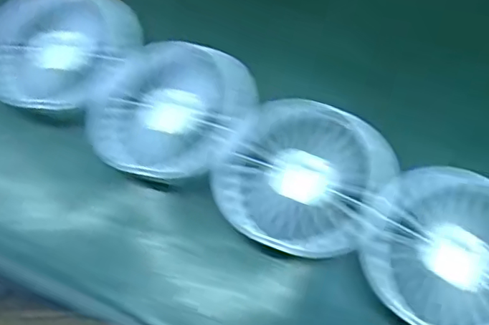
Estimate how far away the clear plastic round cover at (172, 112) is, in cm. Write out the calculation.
Edge pixels: (211, 48), (119, 171)
Physical span ≈ 9.0 cm
Span in pixels = √((211 - 119)² + (171 - 48)²) = 154 px
Focal length ≈ 530 px
Depth = focal length × physical span / span in pixels = 530 × 9.0 / 154 = 31.0 cm
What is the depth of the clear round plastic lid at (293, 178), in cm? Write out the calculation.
Edge pixels: (214, 160), (356, 241)
Physical span ≈ 9.1 cm
Span in pixels = √((356 - 214)² + (241 - 160)²) = 163 px
Depth = focal length × physical span / span in pixels = 530 × 9.1 / 163 = 29.6 cm
